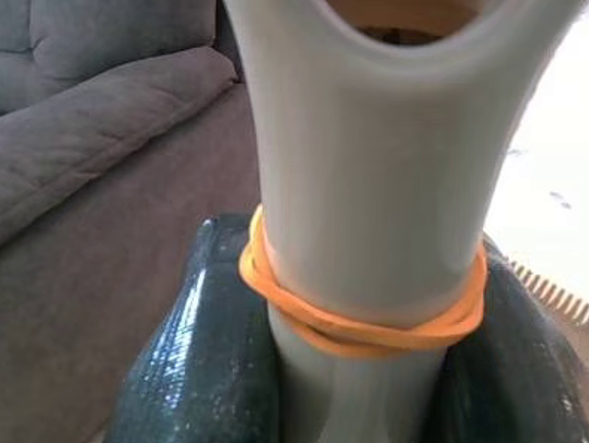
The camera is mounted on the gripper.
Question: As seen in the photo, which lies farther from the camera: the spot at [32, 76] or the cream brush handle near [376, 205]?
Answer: Farther: the spot at [32, 76]

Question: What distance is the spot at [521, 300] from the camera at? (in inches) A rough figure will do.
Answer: It's roughly 3 in from the lens.

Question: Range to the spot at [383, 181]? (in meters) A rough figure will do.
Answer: About 0.07 m from the camera.

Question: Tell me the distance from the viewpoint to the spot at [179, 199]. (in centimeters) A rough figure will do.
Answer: Close to 89 cm.

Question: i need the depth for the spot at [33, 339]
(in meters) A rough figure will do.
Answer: That's 0.76 m.

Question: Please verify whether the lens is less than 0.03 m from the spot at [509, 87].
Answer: No

